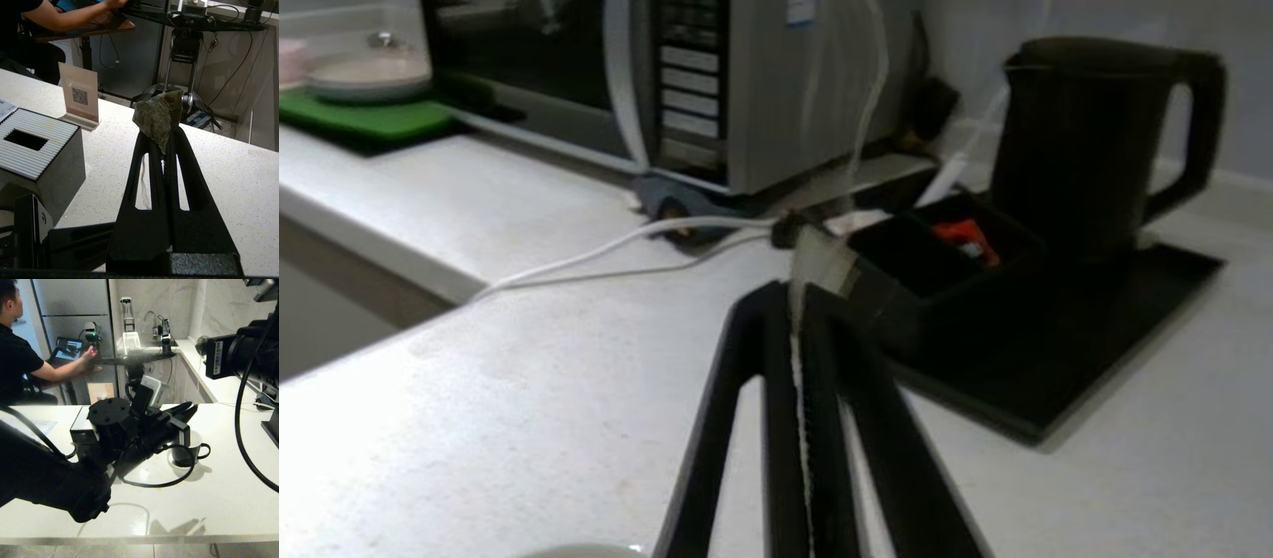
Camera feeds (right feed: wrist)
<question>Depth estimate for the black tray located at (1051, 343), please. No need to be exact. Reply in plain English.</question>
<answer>The black tray located at (1051, 343) sits 60 cm from the camera.</answer>
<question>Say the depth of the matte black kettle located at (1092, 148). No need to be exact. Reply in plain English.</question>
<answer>The camera's distance to the matte black kettle located at (1092, 148) comes out to 64 cm.</answer>
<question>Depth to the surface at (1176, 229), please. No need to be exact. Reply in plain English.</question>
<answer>The surface at (1176, 229) appears at a camera distance of 81 cm.</answer>
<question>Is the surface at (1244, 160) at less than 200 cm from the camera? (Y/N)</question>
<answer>Y</answer>
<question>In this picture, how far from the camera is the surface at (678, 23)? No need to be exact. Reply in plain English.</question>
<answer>The surface at (678, 23) sits 73 cm from the camera.</answer>
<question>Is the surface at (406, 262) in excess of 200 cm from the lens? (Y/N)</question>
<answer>N</answer>
